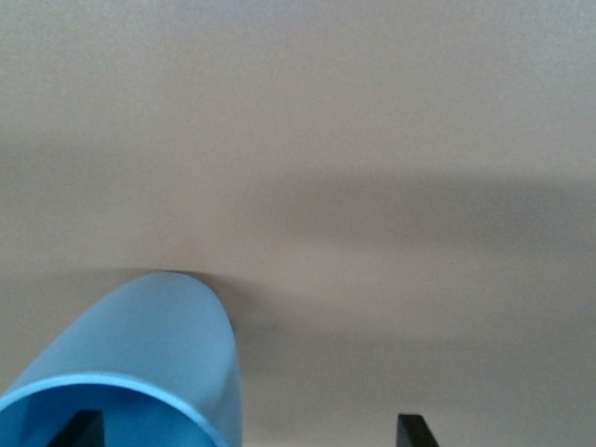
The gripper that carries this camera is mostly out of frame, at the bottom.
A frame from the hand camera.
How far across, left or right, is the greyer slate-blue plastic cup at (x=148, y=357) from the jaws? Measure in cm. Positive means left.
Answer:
2.9
